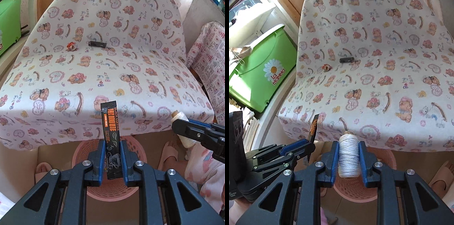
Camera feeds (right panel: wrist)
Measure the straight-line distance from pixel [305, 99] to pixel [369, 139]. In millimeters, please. 219 mm.
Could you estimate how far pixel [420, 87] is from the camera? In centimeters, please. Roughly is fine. 15 cm.
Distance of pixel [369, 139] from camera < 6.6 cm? Nope.
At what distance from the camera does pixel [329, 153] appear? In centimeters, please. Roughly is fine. 10 cm.
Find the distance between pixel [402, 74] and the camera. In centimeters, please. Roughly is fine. 18 cm.
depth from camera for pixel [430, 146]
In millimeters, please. 109 mm.
